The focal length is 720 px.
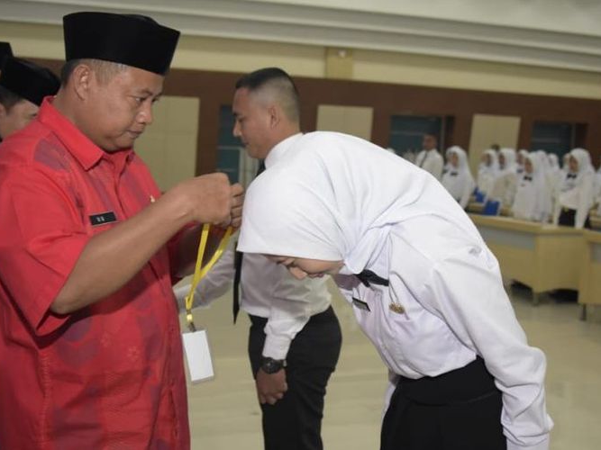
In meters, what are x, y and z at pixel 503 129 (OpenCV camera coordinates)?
(4.41, -2.09, 15.58)

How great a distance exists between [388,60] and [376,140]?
1619 millimetres

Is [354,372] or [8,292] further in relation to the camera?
[354,372]

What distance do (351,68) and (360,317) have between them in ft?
42.2

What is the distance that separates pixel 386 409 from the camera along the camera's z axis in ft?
6.11

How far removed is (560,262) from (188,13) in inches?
306

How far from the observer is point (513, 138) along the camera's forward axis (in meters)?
15.7

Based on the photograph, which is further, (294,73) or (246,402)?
(294,73)

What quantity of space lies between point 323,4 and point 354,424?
10172mm

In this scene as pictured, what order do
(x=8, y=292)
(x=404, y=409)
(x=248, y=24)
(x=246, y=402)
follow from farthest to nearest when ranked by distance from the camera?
(x=248, y=24)
(x=246, y=402)
(x=404, y=409)
(x=8, y=292)

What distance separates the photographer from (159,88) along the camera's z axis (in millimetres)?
1523

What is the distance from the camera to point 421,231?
1.42 meters

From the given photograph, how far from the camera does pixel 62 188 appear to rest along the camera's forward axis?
136cm

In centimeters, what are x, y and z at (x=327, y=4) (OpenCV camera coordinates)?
(49, -397, 1290)

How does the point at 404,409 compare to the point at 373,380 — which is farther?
the point at 373,380

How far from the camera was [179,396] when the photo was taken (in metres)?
1.63

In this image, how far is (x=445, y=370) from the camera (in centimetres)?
158

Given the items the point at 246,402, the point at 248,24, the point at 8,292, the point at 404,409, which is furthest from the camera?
the point at 248,24

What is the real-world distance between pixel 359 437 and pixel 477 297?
2.64 metres

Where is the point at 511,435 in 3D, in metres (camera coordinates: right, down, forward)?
(0.46, 0.46, 1.55)

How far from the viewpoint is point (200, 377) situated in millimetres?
1755

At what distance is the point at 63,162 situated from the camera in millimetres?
1414

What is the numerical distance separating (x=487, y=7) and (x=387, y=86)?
246cm
